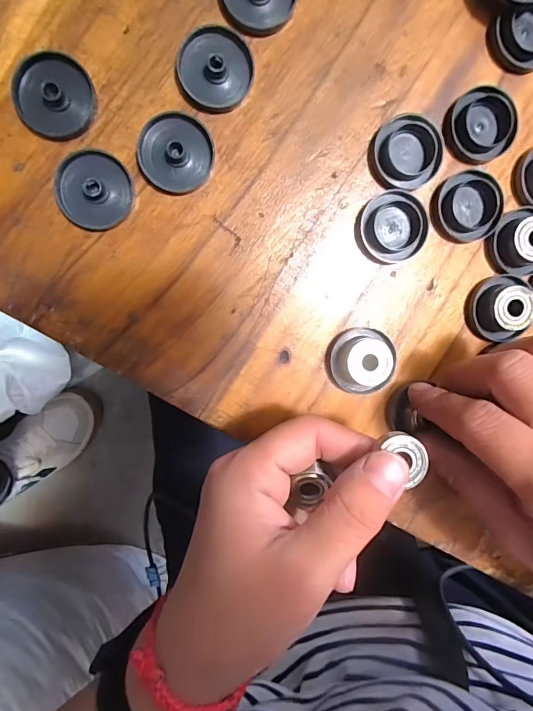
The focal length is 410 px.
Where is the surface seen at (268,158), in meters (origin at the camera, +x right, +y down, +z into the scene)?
(0.001, -0.091, 0.191)

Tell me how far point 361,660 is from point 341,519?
7.76 inches

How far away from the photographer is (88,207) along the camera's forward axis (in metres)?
0.18

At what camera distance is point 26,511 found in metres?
0.67

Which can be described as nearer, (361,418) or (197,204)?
(197,204)

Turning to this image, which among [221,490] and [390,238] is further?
[390,238]

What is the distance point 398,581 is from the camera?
0.31 m

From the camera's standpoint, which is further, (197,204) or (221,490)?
(197,204)

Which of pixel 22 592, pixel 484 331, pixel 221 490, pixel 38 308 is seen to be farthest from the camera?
pixel 22 592

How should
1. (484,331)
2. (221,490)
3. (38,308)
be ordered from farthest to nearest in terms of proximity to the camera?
(484,331)
(38,308)
(221,490)

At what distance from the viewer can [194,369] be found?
0.20 metres

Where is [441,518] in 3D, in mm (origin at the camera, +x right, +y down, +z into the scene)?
(93, 87, 219)

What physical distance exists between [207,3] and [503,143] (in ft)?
0.50

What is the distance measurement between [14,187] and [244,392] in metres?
0.14

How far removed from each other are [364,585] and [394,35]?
346 mm

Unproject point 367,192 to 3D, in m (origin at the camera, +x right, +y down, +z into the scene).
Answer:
(0.048, -0.078, 0.197)

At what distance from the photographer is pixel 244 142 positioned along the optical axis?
18.9cm

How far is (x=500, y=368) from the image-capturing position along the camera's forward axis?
0.519ft

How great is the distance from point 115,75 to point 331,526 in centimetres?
20.6

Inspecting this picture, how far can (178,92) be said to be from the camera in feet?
0.60

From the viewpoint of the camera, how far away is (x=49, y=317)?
187 millimetres

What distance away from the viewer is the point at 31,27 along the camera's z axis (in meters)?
0.17

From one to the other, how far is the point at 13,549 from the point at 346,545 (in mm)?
757
